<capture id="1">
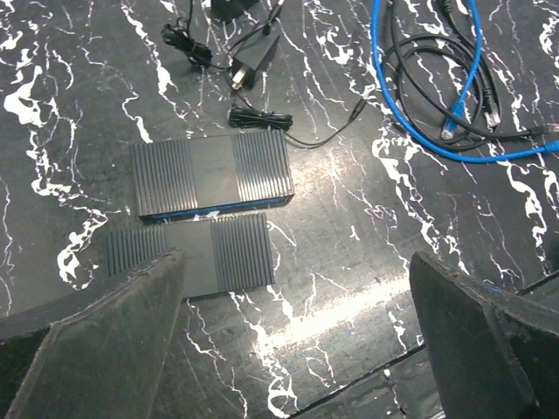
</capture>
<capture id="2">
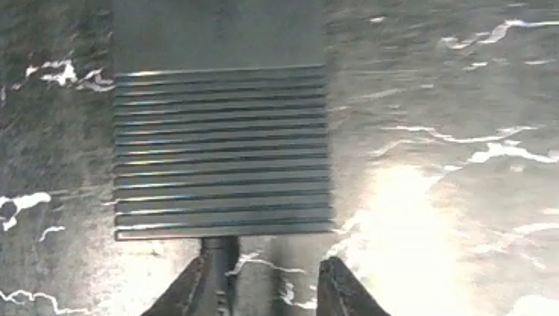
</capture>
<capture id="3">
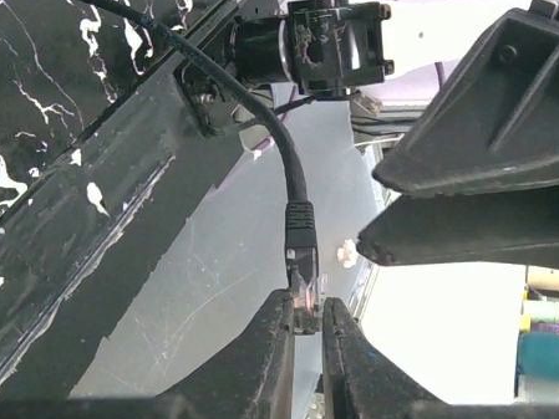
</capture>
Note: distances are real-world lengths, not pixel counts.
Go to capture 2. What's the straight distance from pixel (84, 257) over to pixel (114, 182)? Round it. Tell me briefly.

Around 3 centimetres, point to point.

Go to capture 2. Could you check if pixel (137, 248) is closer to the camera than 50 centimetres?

Yes.

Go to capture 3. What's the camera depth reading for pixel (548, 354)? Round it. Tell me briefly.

Estimated at 249 centimetres.

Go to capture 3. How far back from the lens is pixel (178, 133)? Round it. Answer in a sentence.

It's roughly 47 centimetres from the lens.

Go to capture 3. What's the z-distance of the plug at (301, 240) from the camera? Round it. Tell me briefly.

Approximately 14 centimetres.

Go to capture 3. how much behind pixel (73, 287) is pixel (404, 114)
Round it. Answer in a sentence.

Pixel (404, 114) is farther by 47 centimetres.

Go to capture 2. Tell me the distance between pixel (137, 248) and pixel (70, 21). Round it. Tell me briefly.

About 8 centimetres.

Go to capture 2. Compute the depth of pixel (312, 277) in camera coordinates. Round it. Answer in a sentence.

I'd say 22 centimetres.

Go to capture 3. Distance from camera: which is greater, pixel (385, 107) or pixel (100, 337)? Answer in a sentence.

My answer is pixel (385, 107).

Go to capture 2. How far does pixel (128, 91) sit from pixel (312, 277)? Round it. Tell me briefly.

Estimated: 8 centimetres.

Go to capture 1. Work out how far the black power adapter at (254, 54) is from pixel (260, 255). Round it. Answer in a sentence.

My estimate is 19 centimetres.

